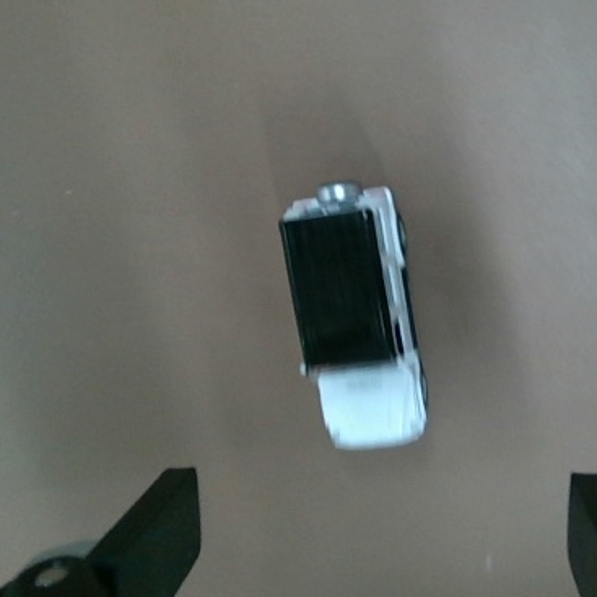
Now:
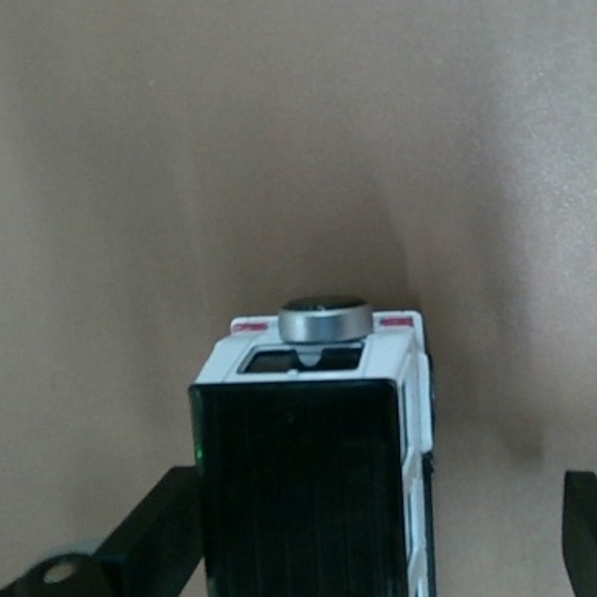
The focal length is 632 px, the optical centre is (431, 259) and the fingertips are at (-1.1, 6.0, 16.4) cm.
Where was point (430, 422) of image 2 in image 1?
[400, 247]
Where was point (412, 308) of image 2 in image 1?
[385, 185]
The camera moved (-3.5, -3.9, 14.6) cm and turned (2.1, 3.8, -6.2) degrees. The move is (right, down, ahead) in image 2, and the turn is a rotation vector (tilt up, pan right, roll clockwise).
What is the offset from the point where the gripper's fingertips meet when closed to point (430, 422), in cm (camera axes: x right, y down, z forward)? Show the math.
Match in image 1: (400, 247)
Lens distortion: small
With the camera's turn undone = (400, 247) rotated by (-2.1, -3.8, 6.2) degrees = (358, 265)
Parallax in y = 265 - 422 = -157 px
Pixels from centre = 265 - 259 = 6 px
Depth = (focal length * move down - pixels from centre * move ahead) / parallax = (632 * (-3.9) - 6 * 14.6) / (-157) = (-2464.8 - 87.6) / (-157) = -2552.4 / (-157) = 16.3 cm
Right of the camera = (x - centre x) * depth / focal length = (430 - 431) * 16.3 / 632 = 0.0 cm
Down from the camera = (y - centre y) * depth / focal length = (422 - 259) * 16.3 / 632 = 4.2 cm
From the fingertips = (right, down, depth) - fingertips = (0.0, 4.2, 16.3) - (-1.1, 6.0, 16.4) = (1.1, -1.8, -0.1) cm
Would the fingertips close on that exact spot? maybe
